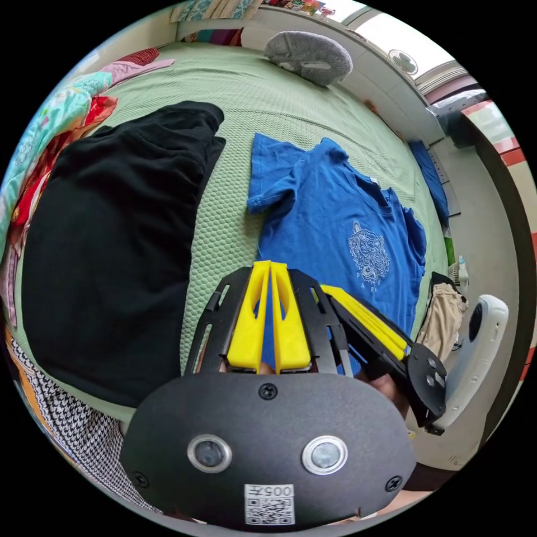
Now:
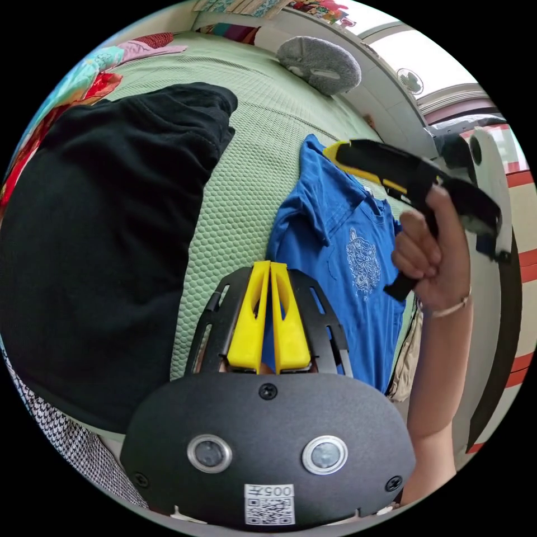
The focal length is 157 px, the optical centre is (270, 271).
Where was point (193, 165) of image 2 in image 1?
[185, 182]
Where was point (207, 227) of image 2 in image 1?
[208, 228]
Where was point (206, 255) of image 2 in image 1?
[209, 251]
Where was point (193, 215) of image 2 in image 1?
[191, 221]
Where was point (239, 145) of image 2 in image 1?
[232, 152]
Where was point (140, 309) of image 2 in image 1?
[154, 297]
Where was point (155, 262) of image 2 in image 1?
[164, 259]
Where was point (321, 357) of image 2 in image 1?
on the gripper
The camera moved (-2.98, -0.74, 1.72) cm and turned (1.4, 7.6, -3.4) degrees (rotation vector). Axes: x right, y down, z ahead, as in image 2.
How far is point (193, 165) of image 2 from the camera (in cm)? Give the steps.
Match in image 1: (185, 182)
Lens distortion: too large to triangulate
Depth by eye ≈ 7.9 cm
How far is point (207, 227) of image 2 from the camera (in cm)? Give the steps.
Match in image 1: (208, 228)
Lens distortion: small
Without the rotation = (208, 228) rotated by (-1.4, -7.6, 3.4) degrees = (186, 225)
Parallax in x = 186 - 207 = -21 px
Pixels from centre = 186 - 270 = -84 px
Depth = (focal length × move right - pixels from centre × move ahead) / parallax = (157 × (-2.98) - (-84) × 1.72) / (-21) = (-467.86 - (-144.48)) / (-21) = -323.38 / (-21) = 15.4 cm
